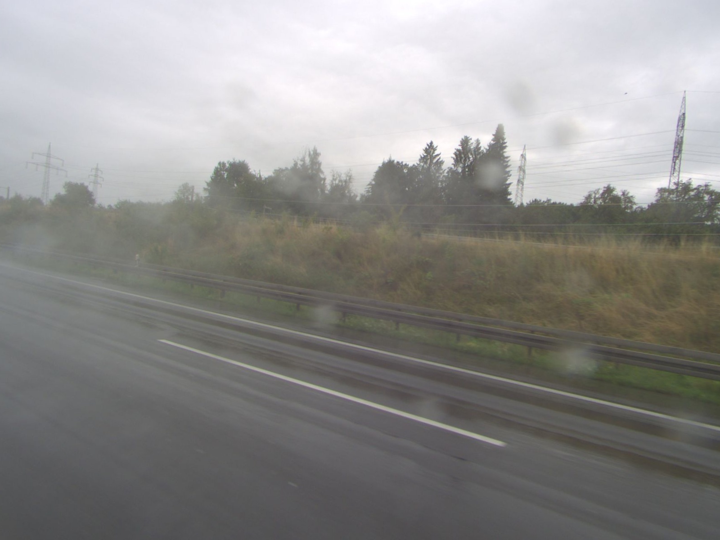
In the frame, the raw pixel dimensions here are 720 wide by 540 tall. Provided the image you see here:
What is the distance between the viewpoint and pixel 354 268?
20696mm

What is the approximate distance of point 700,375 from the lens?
9.05 m

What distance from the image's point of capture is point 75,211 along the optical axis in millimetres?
39477

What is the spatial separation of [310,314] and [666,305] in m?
11.4

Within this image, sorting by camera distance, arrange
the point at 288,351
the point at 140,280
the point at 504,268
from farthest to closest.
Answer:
the point at 140,280 > the point at 504,268 > the point at 288,351

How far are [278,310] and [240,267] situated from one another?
8.60 m

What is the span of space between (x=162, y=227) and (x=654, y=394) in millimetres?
30658

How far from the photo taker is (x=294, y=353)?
8.37 m

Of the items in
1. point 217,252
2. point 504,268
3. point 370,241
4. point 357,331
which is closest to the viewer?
point 357,331

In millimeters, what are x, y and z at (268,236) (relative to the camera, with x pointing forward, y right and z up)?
(24454, -4975, 1767)

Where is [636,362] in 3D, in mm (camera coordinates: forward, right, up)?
(9716, 6214, -1998)

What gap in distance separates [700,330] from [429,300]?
8.48m

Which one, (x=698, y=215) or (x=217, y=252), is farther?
(x=698, y=215)

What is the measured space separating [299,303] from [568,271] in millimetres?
10428

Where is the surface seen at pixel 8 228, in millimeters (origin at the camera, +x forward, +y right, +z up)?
(22385, -17075, 1940)

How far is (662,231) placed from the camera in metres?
62.4

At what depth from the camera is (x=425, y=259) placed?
64.4 ft

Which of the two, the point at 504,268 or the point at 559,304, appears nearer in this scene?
the point at 559,304

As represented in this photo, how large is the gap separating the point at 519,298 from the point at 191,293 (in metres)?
12.7

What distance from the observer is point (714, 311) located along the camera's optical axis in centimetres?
1314

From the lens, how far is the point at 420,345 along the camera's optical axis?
12257mm

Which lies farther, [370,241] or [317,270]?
[370,241]

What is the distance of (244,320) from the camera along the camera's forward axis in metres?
12.1
